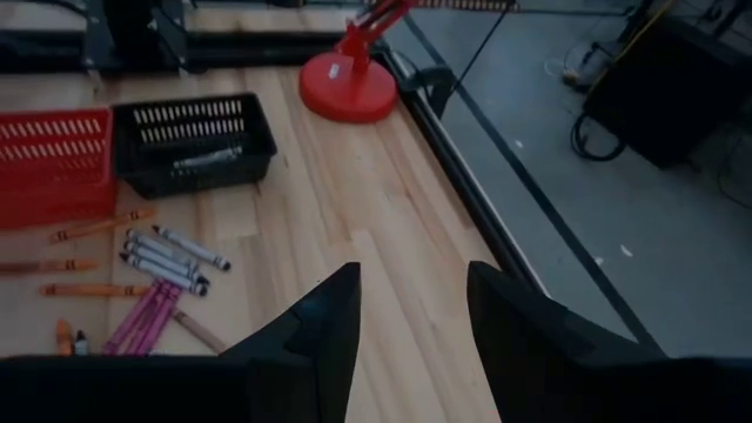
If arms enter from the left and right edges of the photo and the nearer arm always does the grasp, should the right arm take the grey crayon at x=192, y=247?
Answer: no
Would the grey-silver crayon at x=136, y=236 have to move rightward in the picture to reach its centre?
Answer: yes
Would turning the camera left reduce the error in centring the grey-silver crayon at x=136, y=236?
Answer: yes
